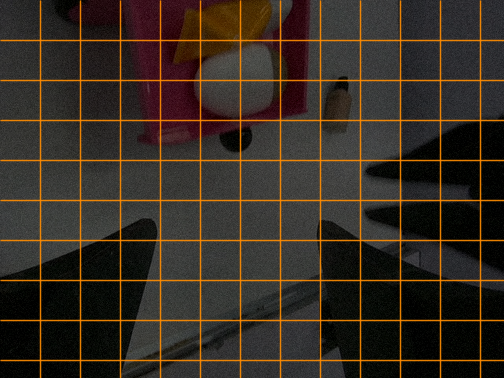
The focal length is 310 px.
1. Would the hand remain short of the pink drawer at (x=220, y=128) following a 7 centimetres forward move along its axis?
yes
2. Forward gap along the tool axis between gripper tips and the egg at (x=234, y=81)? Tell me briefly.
Approx. 15.3 centimetres.
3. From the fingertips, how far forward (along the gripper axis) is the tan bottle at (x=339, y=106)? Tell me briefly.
35.8 centimetres in the pointing direction.
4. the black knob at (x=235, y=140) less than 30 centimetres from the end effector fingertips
yes
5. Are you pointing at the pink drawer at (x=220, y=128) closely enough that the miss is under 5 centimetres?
yes
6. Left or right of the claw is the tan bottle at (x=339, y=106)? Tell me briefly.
Going by the photo, right.
